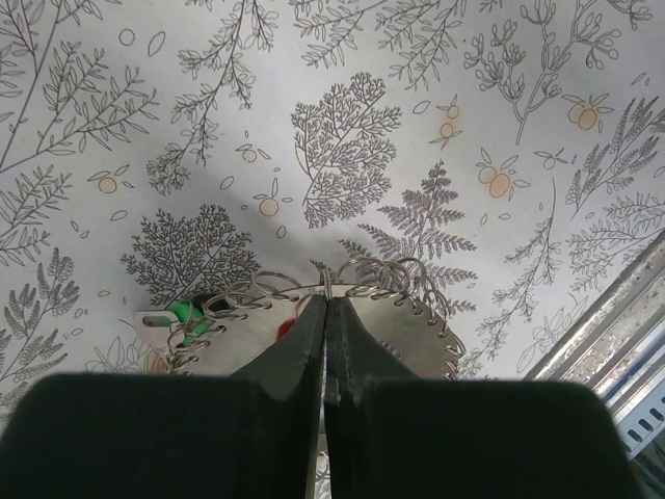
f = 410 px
Of the spot at pixel (113, 29) and the spot at pixel (101, 362), the lower depth value goes to the spot at pixel (113, 29).
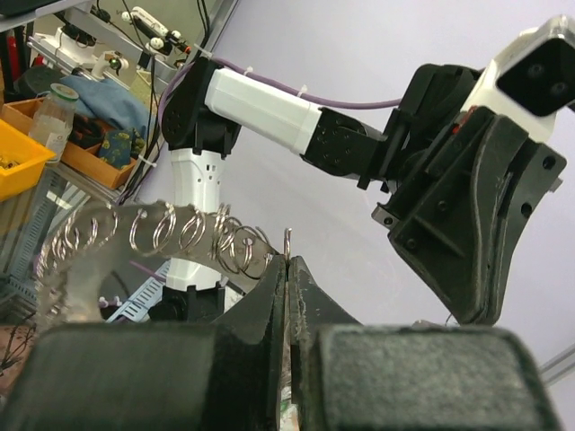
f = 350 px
Of the spot at pixel (485, 97) and the spot at pixel (233, 108), the lower depth value goes to the spot at pixel (485, 97).
